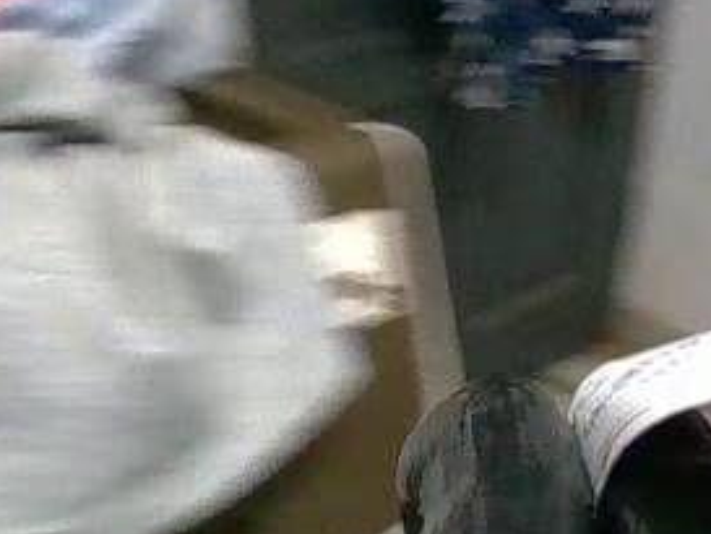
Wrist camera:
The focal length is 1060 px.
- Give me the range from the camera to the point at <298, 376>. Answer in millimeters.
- The depth is 392 mm.
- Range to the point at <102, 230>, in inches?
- 14.3 in, roughly.
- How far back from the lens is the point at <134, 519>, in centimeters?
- About 35.2 cm from the camera.
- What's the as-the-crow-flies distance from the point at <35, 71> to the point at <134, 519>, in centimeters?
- roughly 15.7 cm
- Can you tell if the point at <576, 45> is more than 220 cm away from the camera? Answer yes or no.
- No
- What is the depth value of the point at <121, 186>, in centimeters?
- Maybe 37.3 cm.
